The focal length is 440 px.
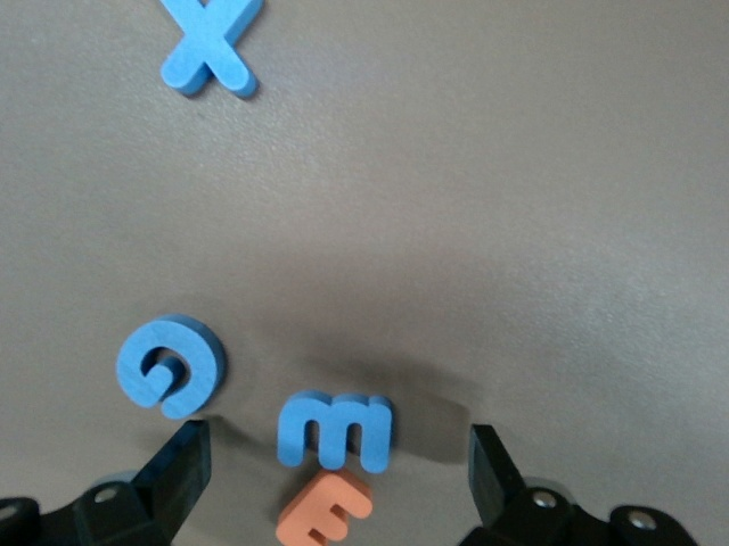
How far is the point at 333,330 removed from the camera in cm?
14.6

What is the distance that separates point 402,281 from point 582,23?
9.6cm

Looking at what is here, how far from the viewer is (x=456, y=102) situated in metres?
0.136

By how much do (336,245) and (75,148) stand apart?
87 mm

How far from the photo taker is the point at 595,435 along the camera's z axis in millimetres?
153

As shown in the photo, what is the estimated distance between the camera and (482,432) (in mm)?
141

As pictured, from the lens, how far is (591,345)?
14.8cm

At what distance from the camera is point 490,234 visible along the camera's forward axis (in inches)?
5.60

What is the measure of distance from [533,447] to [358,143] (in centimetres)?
11.9

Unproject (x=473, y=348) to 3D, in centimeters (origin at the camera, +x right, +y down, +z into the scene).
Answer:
(3.5, 2.4, 14.8)

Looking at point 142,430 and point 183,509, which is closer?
point 183,509

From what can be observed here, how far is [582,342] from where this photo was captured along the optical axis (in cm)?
14.8

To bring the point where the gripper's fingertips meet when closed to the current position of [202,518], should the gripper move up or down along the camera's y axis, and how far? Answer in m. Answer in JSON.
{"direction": "down", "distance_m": 0.023}

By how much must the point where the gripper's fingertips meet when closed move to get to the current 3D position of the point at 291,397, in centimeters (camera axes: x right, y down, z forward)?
(-1.6, -2.2, -1.6)

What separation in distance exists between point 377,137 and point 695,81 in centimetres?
10.0

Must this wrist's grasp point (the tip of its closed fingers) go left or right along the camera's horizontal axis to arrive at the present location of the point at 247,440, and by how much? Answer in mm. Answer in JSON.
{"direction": "left", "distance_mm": 31}

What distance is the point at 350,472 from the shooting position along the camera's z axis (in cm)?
15.3

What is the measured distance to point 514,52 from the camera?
5.28 inches

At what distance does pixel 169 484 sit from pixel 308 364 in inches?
2.05

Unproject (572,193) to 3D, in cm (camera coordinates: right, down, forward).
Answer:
(6.5, -2.7, 14.1)

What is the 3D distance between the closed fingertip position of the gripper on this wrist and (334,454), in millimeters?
19

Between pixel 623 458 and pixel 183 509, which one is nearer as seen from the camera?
pixel 183 509

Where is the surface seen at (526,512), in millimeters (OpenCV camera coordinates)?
(36, 54, 100)
